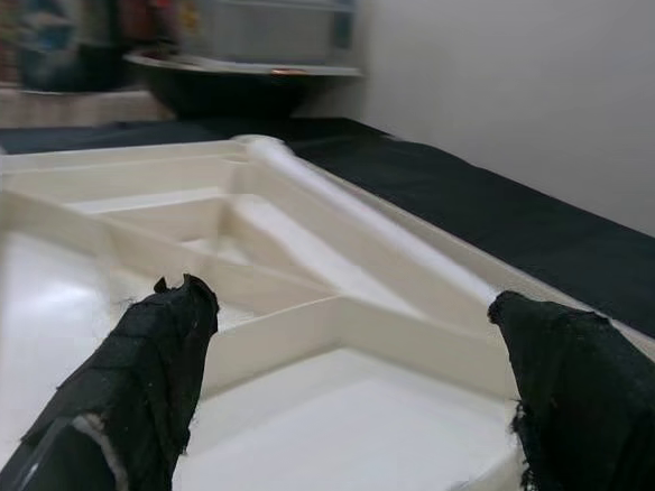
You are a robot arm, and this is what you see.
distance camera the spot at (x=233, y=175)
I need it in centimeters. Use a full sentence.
The distance from the camera to the spot at (x=233, y=175) is 48.3 centimeters.
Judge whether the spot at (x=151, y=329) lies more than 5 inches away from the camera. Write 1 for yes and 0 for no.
0
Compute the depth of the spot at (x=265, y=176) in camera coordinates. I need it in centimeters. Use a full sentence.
The camera sees the spot at (x=265, y=176) at a depth of 48.2 centimeters.
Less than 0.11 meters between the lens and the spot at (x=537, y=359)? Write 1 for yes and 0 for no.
1
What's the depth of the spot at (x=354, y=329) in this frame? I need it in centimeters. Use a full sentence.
The z-distance from the camera to the spot at (x=354, y=329) is 27.4 centimeters.
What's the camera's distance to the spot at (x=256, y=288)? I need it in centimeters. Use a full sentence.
The spot at (x=256, y=288) has a depth from the camera of 29.3 centimeters.
